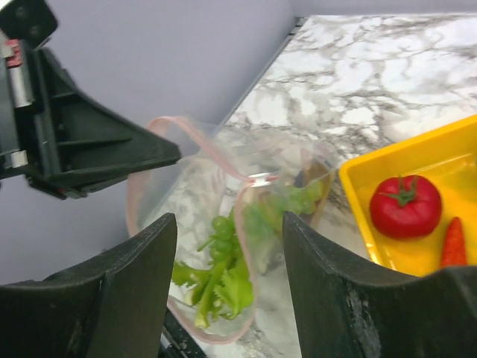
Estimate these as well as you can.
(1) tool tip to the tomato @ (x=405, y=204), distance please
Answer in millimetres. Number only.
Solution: 268
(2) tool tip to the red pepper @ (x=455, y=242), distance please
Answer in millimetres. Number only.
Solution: 315
